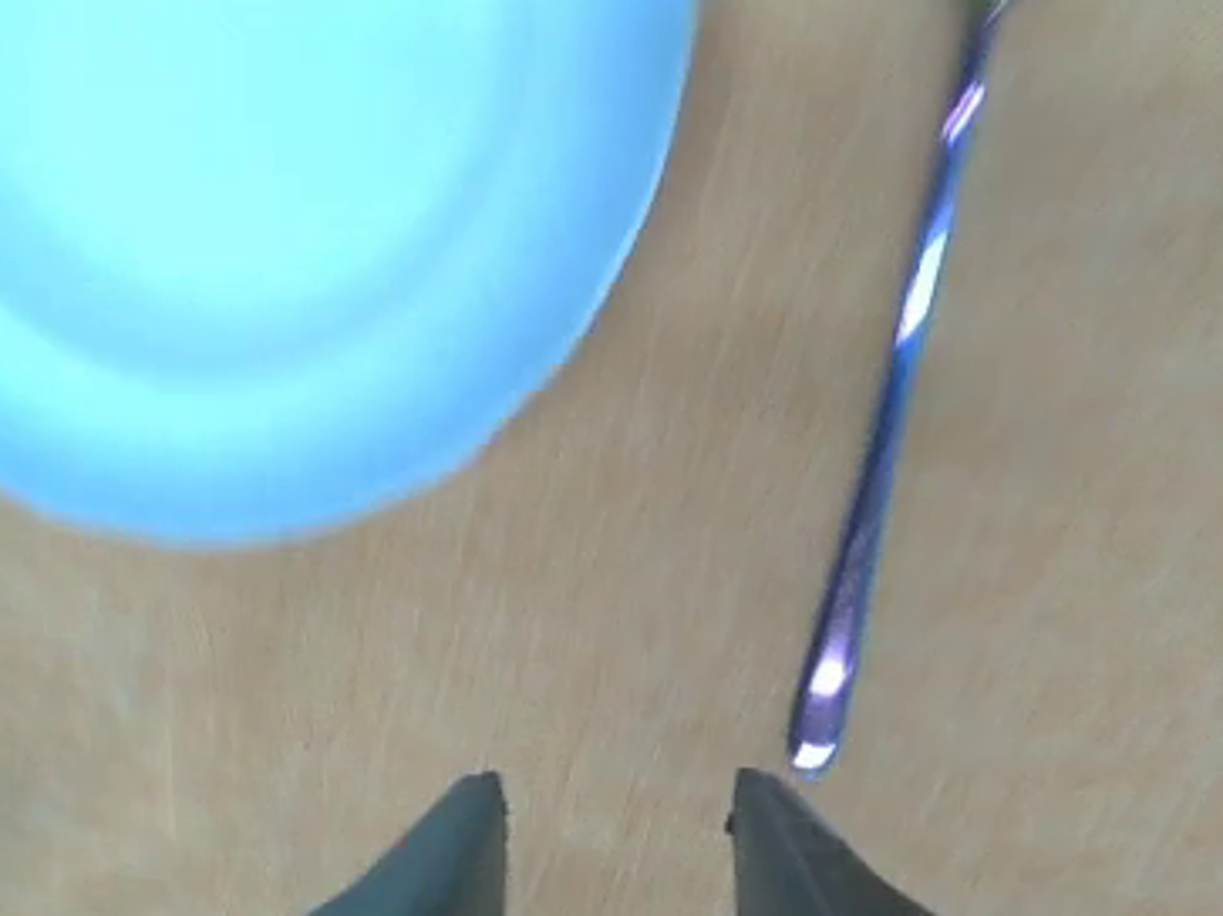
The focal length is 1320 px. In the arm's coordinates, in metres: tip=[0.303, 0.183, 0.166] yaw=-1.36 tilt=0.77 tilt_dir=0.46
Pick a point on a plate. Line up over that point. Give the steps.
Plate: at (200, 163)
Spot straight below the gripper: (776, 640)
Error right in the picture ≈ -0.125 m
Error up in the picture ≈ 0.104 m
Picture right, in the arm's axes = (cos(yaw), sin(yaw)) = (cos(-1.36), sin(-1.36)) = (0.209, -0.978)
Picture up, in the arm's axes = (-sin(yaw), cos(yaw)) = (0.978, 0.209)
Move = error right * picture right + error up * picture up = -0.125 * (0.209, -0.978) + 0.104 * (0.978, 0.209) = (0.076, 0.144) m
New position = tip + move = (0.303, 0.183) + (0.076, 0.144) = (0.379, 0.327) m
Distance to move = sqrt(0.076^2 + 0.144^2) = 0.163 m
Lined up before the move (within 0.02 m)? 0.163 >= 0.02, so no
